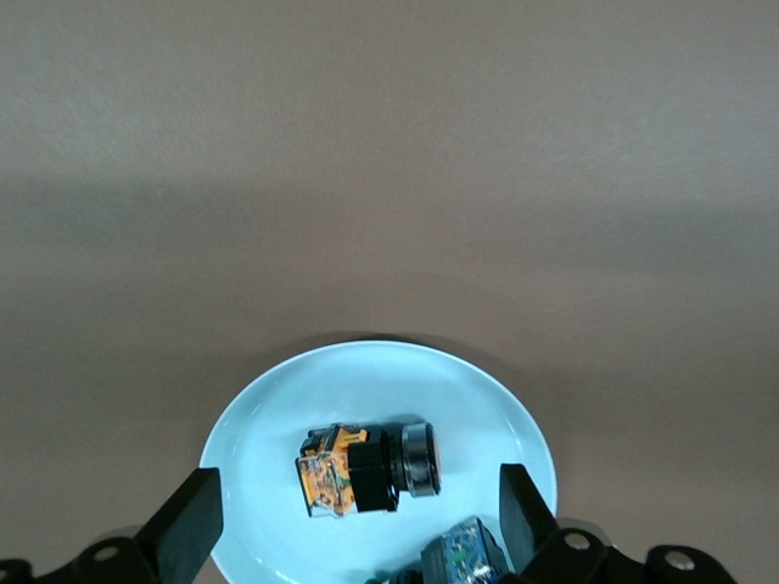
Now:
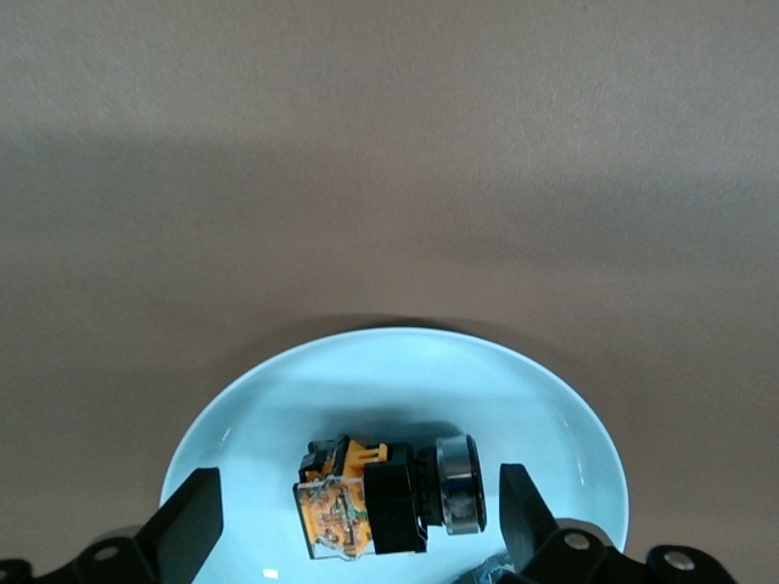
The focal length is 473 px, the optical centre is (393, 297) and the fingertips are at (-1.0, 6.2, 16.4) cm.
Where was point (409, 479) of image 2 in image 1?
[381, 454]
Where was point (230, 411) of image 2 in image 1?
[248, 406]
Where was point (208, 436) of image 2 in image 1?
[233, 424]
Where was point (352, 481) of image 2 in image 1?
[338, 455]
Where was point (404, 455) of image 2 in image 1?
[378, 437]
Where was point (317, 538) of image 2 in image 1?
[313, 500]
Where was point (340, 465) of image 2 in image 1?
[330, 445]
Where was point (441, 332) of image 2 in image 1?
[409, 345]
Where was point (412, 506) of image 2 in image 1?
[384, 475]
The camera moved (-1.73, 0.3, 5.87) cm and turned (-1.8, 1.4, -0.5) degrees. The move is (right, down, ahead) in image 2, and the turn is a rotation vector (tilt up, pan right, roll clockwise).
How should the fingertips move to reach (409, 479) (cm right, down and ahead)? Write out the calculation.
Match in image 1: (381, 454)
Lens distortion: small
Without the rotation = (381, 454) rotated by (1.8, -1.4, 0.5) degrees = (368, 438)
Disparity in x = 368 - 409 = -41 px
Pixels from centre = 368 - 393 = -25 px
Depth = (focal length * move right - pixels from centre * move ahead) / disparity = (473 * (-1.73) - (-25) * 5.87) / (-41) = (-818.29 - (-146.75)) / (-41) = -671.54 / (-41) = 16.4 cm
Right of the camera = (x - centre x) * depth / focal length = (409 - 393) * 16.4 / 473 = 0.6 cm
Down from the camera = (y - centre y) * depth / focal length = (479 - 297) * 16.4 / 473 = 6.3 cm
Offset = (right, down, depth) - fingertips = (0.6, 6.3, 16.4) - (-1.0, 6.2, 16.4) = (1.6, 0.1, 0.0) cm
Is that point where the fingertips would close? yes
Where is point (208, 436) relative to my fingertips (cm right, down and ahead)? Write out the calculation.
Match in image 1: (233, 424)
Lens distortion: small
Without the rotation = (233, 424) rotated by (1.8, -1.4, 0.5) degrees = (220, 408)
Disparity in y = 408 - 436 = -28 px
Pixels from centre = 408 - 297 = 111 px
Depth = (focal length * move down - pixels from centre * move ahead) / disparity = (473 * 0.3 - 111 * 5.87) / (-28) = (141.9 - 651.57) / (-28) = -509.67 / (-28) = 18.2 cm
Right of the camera = (x - centre x) * depth / focal length = (208 - 393) * 18.2 / 473 = -7.1 cm
Down from the camera = (y - centre y) * depth / focal length = (436 - 297) * 18.2 / 473 = 5.3 cm
Offset = (right, down, depth) - fingertips = (-7.1, 5.3, 18.2) - (-1.0, 6.2, 16.4) = (-6.1, -0.9, 1.8) cm
Is that point where the fingertips would close? no
